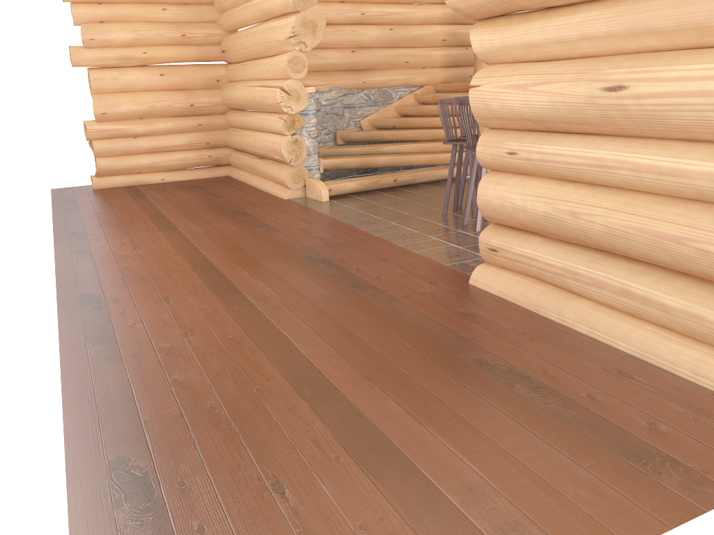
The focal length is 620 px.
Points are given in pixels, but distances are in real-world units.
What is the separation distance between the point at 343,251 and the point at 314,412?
3.02 m

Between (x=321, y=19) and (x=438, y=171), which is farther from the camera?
(x=438, y=171)

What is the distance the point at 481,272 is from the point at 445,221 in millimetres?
2246

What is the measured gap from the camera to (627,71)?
10.9ft

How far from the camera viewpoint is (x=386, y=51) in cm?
1016

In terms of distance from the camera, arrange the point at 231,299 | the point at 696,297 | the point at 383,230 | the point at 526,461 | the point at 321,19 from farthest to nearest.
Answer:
the point at 321,19 > the point at 383,230 > the point at 231,299 > the point at 696,297 > the point at 526,461

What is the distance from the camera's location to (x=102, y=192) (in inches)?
399

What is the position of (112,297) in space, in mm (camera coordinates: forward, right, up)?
(4921, -1945, -236)

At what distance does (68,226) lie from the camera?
7675 millimetres

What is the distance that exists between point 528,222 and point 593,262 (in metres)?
0.58

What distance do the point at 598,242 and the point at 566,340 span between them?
62cm

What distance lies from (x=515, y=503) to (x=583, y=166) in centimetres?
217

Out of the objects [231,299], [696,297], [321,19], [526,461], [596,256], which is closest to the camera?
[526,461]

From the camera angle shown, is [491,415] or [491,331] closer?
[491,415]

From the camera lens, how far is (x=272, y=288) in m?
4.94

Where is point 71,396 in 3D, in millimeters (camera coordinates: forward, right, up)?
(3327, -1536, -696)

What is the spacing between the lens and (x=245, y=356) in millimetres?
3722

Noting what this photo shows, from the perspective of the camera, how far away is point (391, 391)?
3214mm

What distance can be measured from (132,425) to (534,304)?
104 inches

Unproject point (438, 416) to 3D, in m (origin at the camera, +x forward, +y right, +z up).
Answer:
(2.96, 0.39, -0.71)

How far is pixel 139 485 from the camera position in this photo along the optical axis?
255 centimetres

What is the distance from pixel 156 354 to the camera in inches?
150

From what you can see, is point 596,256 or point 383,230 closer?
point 596,256
